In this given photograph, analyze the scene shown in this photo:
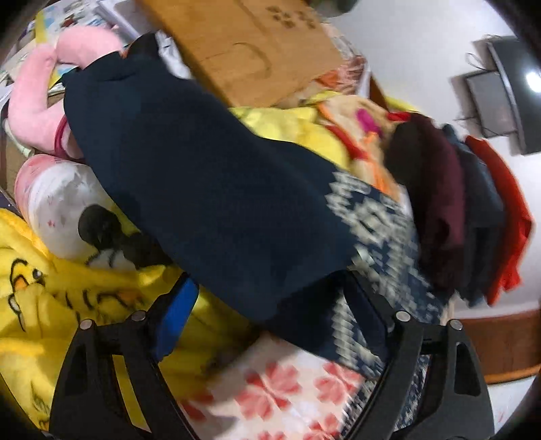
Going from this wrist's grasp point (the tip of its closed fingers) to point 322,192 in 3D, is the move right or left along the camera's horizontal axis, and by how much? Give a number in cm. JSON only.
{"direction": "right", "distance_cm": 3.1}

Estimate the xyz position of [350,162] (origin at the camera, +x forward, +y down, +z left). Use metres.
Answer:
(0.155, -0.046, -0.063)

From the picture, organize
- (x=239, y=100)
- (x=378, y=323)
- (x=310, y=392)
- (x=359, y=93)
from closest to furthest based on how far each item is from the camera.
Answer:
(x=378, y=323), (x=310, y=392), (x=239, y=100), (x=359, y=93)

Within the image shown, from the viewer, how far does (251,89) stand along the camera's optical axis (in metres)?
0.228

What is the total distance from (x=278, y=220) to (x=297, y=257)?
0.070 ft

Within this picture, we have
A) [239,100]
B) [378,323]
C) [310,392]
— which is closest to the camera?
[378,323]

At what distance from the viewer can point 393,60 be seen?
2.658 ft

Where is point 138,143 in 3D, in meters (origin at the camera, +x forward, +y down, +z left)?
(0.102, -0.047, 0.082)

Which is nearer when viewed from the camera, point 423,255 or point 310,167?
point 310,167

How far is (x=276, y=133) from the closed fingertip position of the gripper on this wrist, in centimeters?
9.7

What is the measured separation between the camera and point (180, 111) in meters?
0.112

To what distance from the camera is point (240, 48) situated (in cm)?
21.6

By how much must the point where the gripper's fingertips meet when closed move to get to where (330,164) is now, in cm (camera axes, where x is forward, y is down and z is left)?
(0.2, -7.2, -4.0)

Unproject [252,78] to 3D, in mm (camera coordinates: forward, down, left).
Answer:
(228, -188, 26)

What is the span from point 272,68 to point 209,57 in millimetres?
101

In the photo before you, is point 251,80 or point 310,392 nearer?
point 310,392

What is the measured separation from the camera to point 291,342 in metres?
0.094

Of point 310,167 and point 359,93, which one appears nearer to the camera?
point 310,167

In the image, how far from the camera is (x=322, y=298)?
0.337 ft

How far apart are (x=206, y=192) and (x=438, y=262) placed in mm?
307

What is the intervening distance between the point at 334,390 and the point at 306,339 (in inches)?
2.13

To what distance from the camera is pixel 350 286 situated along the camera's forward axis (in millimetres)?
94

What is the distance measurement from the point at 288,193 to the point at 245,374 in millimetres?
97

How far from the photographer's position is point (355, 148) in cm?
15.7

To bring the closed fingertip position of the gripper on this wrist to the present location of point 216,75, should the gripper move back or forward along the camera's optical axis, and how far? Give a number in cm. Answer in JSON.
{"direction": "forward", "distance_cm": 6.7}

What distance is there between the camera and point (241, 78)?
21.9 centimetres
